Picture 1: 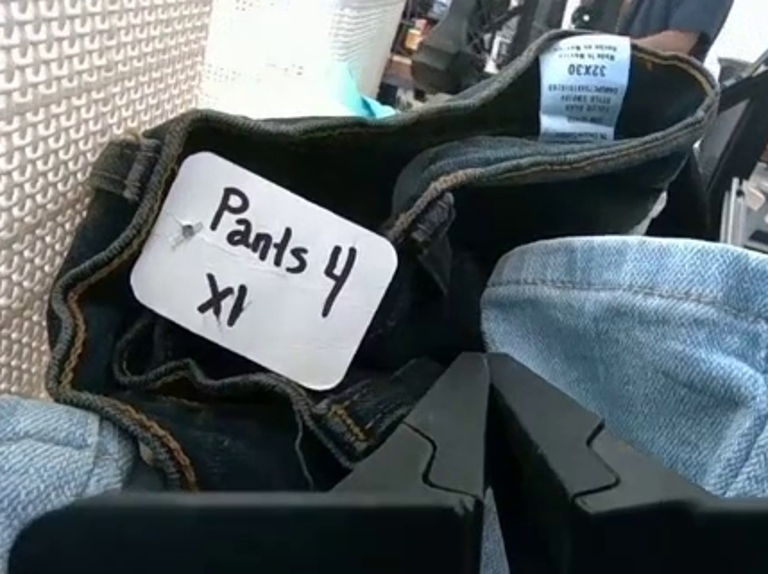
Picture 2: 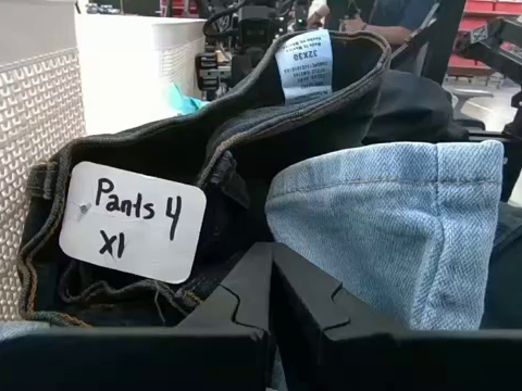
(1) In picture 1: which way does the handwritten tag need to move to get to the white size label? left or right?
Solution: right
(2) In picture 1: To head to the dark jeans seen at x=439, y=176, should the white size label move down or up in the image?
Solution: down
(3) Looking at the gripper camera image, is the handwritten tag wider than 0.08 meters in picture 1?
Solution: No
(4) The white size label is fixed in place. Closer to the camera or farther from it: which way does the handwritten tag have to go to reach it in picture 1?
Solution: farther
